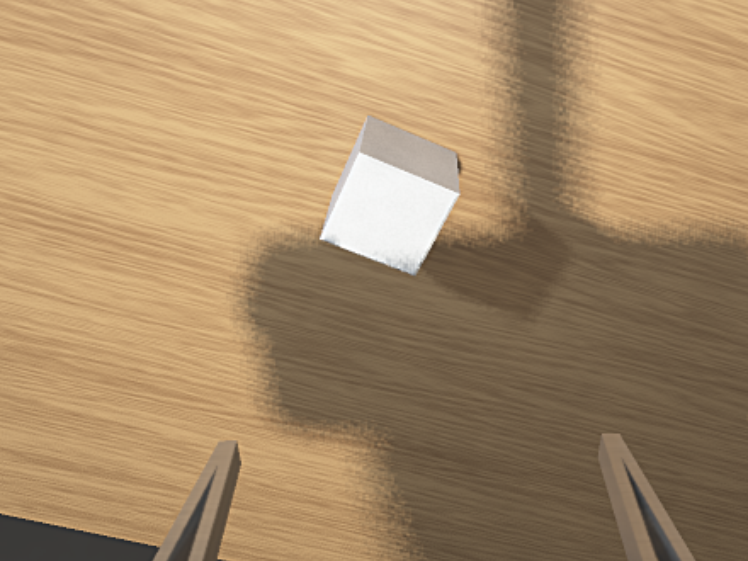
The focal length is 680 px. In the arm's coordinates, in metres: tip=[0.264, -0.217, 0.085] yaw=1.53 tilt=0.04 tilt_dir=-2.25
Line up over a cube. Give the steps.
Cube: at (391, 196)
Going straight down, the gripper lands at: (424, 180)
Gap right in the image ≈ -0.009 m
Gap up in the image ≈ -0.004 m
Image right, in the arm's axes = (cos(yaw), sin(yaw)) = (cos(1.53), sin(1.53)) = (0.041, 0.999)
Image up, in the arm's axes = (-sin(yaw), cos(yaw)) = (-0.999, 0.041)
Move = gap right * image right + gap up * image up = -0.009 * (0.041, 0.999) + (-0.004) * (-0.999, 0.041) = (0.004, -0.009) m
New position = tip + move = (0.264, -0.217) + (0.004, -0.009) = (0.268, -0.226) m
Length of the move = sqrt(0.004^2 + (-0.009)^2) = 0.010 m
Lined up before the move (within 0.02 m)? 0.010 < 0.02, so yes
